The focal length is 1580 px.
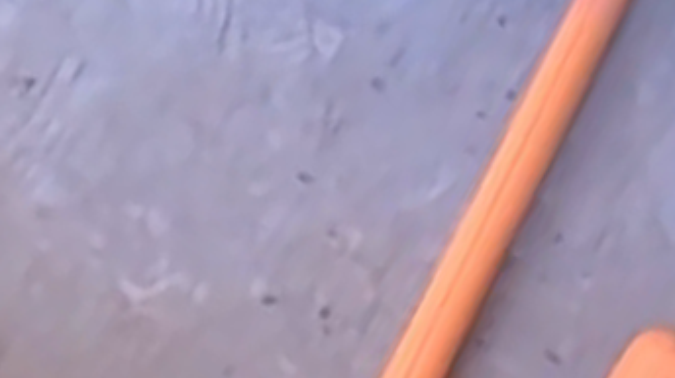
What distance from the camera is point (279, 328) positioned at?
0.764 metres

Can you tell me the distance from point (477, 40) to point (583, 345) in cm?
16.6

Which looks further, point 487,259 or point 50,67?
point 50,67

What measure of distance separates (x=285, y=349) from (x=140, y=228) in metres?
0.097

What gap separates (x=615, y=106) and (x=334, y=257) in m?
0.160

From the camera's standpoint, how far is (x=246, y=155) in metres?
0.794

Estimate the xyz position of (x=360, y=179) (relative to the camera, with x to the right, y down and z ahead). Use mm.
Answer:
(11, -5, 784)

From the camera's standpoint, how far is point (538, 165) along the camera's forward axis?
75.6 cm

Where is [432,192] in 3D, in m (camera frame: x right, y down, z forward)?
(0.047, 0.002, 0.779)

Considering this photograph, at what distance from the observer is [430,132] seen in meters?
0.790

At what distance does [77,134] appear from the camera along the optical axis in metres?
0.805

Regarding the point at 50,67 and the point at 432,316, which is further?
the point at 50,67

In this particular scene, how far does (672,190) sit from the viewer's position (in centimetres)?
77.4

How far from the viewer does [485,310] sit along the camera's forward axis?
2.473 ft

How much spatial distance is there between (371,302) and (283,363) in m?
0.052

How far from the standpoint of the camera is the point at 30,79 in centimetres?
81.5

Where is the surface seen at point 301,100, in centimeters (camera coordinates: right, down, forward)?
(-1.8, -4.5, 79.6)

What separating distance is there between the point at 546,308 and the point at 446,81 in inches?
5.03

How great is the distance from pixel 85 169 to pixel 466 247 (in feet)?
0.651

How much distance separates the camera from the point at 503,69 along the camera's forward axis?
797mm
